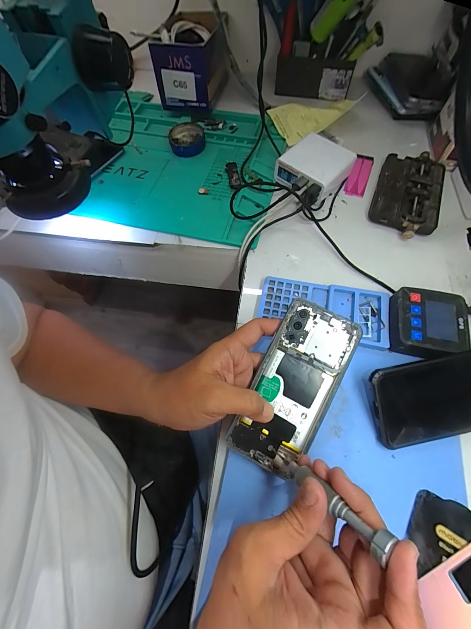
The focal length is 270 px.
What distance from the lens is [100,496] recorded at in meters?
0.273

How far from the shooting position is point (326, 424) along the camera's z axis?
0.902 feet

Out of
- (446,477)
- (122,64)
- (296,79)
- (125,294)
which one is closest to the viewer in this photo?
(446,477)

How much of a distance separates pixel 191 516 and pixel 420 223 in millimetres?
537

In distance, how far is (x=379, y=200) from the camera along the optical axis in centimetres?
39.8

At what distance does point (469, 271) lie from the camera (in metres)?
0.356

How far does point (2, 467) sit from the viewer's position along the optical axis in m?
0.197

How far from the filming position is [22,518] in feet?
0.680

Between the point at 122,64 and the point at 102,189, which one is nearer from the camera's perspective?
the point at 122,64

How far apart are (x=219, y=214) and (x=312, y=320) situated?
0.236 m

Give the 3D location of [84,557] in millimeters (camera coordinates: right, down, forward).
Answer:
(-136, 218, 240)

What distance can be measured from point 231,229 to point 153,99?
41.0 cm

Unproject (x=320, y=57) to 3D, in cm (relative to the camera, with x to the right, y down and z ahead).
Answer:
(15.5, -46.6, 48.5)

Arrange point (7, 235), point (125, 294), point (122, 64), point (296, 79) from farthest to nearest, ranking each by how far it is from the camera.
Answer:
point (125, 294)
point (296, 79)
point (7, 235)
point (122, 64)

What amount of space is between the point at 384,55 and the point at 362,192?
0.358 meters

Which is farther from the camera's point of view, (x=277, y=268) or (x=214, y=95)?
(x=214, y=95)

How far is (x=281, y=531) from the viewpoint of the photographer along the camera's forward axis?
6.97 inches

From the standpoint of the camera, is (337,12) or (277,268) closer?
(277,268)

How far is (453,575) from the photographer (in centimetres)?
22.1

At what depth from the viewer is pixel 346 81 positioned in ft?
1.662

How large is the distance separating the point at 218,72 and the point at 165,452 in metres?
0.630

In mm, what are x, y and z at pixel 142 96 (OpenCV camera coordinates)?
(-190, -444, 545)

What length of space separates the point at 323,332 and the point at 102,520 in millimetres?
285
